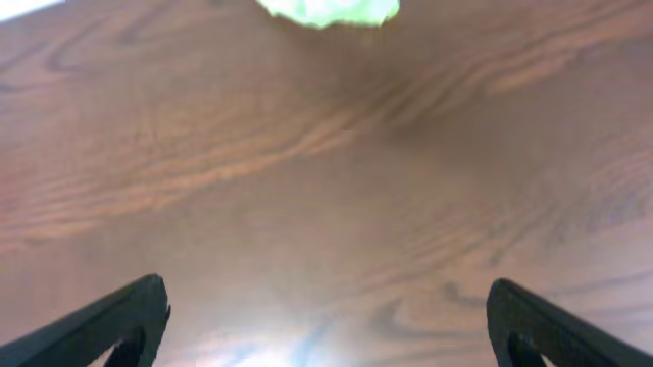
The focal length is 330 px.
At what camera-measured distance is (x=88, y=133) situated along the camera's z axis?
0.418 m

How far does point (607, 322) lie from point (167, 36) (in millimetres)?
600

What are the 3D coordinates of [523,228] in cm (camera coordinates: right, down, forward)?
(20.8, 4.9, 34.1)

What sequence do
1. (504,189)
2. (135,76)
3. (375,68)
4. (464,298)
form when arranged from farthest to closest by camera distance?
1. (135,76)
2. (375,68)
3. (504,189)
4. (464,298)

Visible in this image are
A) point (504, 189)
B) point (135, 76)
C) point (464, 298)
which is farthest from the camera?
point (135, 76)

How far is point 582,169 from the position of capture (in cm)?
35.1

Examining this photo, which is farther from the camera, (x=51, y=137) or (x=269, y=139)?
(x=51, y=137)

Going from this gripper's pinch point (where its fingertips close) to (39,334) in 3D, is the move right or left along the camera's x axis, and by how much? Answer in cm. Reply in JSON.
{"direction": "left", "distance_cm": 5.3}

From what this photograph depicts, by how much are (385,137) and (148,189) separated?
285 mm

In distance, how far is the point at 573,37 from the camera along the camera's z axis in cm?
39.0

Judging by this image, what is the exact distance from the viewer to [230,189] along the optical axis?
0.382m

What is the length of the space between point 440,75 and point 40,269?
0.519 m

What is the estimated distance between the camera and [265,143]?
0.392 metres

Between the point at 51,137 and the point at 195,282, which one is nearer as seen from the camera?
the point at 195,282

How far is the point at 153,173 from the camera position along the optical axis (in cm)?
39.6

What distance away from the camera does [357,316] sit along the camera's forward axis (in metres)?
0.335

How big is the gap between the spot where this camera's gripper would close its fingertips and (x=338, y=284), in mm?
261

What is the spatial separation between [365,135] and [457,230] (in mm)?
145

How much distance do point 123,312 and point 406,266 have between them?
0.303 meters

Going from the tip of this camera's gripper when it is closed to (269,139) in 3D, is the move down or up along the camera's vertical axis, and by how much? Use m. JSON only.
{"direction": "up", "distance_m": 0.086}

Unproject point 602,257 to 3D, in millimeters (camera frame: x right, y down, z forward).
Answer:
(278, 75, 327)

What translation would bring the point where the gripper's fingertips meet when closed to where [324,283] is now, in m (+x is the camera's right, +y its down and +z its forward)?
(0.002, 0.072, 0.251)

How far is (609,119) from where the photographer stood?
1.186ft

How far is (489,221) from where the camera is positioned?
0.346 m

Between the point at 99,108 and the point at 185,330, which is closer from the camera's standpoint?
the point at 185,330

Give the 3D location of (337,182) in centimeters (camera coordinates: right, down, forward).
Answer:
(1.5, 0.1, 37.2)

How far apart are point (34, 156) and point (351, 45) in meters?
0.426
